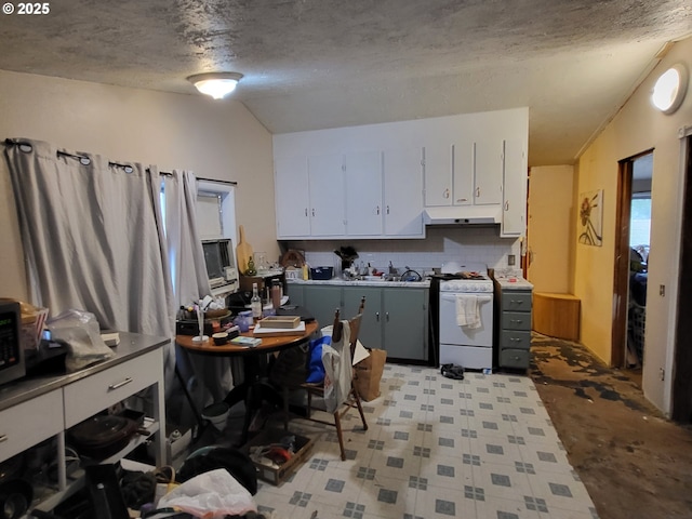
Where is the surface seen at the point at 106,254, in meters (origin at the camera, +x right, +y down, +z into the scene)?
(-1.49, -0.03, 2.38)

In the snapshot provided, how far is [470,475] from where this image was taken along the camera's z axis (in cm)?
229

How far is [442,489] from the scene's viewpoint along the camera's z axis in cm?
217

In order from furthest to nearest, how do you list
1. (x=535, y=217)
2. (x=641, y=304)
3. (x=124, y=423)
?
(x=535, y=217) > (x=641, y=304) > (x=124, y=423)

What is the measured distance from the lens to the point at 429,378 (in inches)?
145

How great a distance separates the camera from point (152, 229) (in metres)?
2.66

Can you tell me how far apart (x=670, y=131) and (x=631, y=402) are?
2.18 meters

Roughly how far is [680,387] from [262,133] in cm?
449

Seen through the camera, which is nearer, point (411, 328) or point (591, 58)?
point (591, 58)

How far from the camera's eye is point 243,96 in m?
3.58

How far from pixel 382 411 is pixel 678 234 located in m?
2.56

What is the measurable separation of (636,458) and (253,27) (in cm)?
331

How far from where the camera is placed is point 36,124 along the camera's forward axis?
2043mm

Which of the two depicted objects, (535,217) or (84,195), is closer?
(84,195)

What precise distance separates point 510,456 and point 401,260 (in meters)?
2.49

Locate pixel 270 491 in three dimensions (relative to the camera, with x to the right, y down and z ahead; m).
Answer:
(-0.43, 1.31, 2.17)

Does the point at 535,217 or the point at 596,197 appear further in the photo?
the point at 535,217

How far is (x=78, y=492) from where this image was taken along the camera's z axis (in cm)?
172

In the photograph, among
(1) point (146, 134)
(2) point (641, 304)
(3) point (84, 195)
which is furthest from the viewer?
(2) point (641, 304)

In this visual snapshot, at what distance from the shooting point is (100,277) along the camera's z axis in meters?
2.33

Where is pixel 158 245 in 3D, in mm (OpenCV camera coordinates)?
(-1327, -96, 2703)

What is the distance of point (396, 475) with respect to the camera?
229 cm

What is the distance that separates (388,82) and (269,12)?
2228 mm
